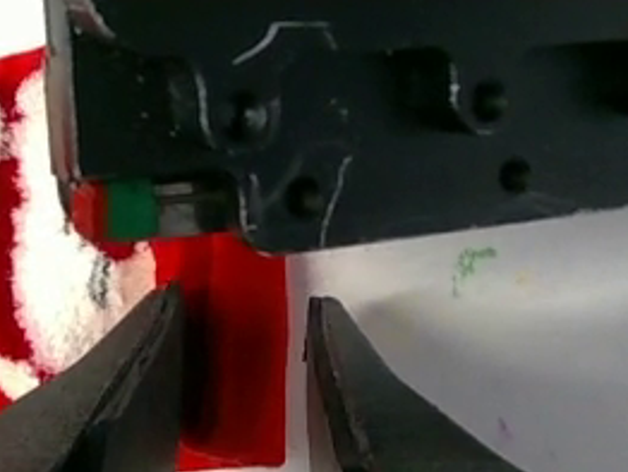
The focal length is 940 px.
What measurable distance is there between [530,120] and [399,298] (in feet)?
0.297

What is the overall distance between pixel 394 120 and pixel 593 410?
0.350ft

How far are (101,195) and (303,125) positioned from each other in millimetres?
16

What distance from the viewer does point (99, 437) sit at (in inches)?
3.46

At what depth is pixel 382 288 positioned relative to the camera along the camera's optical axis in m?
0.169

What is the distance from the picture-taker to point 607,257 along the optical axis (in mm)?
164

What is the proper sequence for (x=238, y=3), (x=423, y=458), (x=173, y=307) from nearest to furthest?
(x=238, y=3), (x=423, y=458), (x=173, y=307)

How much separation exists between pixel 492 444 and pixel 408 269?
0.110 feet

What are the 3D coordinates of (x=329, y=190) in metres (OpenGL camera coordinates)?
(0.001, 0.004, -0.072)

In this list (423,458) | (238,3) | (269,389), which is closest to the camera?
(238,3)

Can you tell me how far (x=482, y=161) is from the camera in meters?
0.079

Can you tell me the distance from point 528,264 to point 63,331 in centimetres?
8.2

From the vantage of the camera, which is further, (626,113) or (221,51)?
(626,113)

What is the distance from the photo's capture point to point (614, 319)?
0.536 feet

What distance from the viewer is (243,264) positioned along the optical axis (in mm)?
159

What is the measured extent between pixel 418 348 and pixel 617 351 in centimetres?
3.4

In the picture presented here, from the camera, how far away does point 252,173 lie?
68mm

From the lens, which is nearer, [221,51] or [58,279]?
[221,51]

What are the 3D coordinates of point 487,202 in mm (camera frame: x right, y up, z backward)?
(15, 3, -80)

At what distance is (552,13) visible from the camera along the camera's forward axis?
0.073m

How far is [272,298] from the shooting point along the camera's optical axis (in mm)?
159

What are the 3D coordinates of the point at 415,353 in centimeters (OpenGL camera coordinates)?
(1.8, -2.1, -16.8)

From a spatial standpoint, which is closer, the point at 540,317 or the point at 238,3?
the point at 238,3
